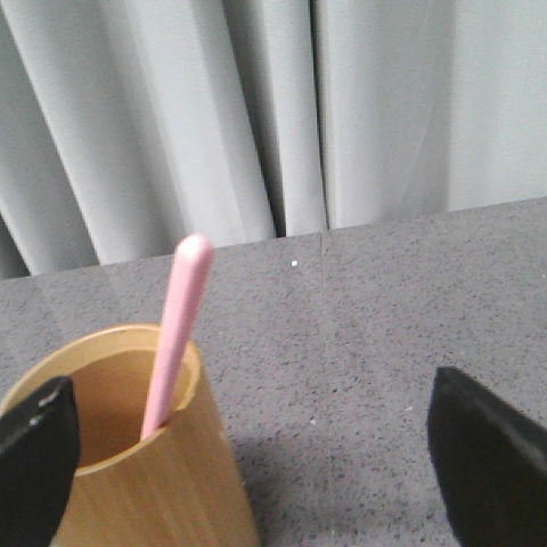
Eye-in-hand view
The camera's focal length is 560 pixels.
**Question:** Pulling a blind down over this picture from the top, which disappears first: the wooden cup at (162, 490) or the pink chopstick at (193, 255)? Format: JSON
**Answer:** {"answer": "the pink chopstick"}

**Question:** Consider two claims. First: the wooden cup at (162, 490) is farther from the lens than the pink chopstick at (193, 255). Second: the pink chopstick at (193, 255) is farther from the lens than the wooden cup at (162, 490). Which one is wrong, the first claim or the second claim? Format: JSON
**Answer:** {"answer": "the second claim"}

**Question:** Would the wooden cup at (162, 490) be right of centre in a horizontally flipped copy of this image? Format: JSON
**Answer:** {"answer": "yes"}

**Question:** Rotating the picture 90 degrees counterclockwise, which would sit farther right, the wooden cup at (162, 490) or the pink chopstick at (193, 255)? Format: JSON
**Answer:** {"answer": "the wooden cup"}

